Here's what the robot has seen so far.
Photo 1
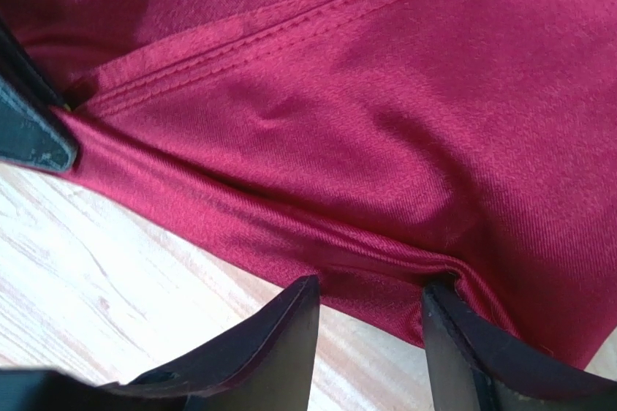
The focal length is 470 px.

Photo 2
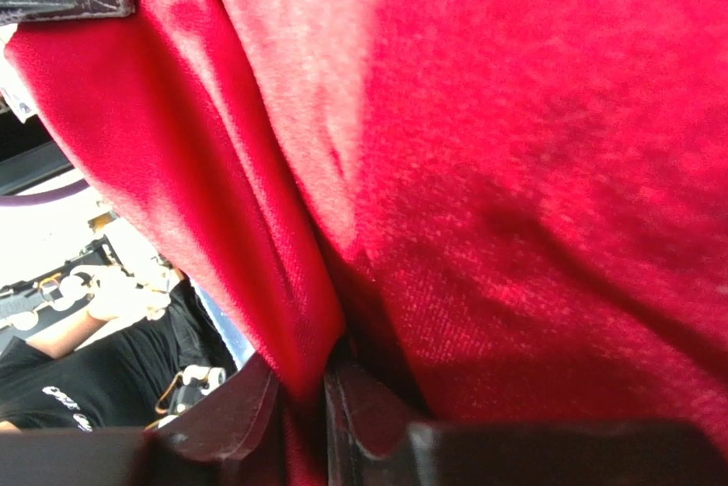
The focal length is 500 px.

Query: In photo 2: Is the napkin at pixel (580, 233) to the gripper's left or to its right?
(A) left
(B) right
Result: B
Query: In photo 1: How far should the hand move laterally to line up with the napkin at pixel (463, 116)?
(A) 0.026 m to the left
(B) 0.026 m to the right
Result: B
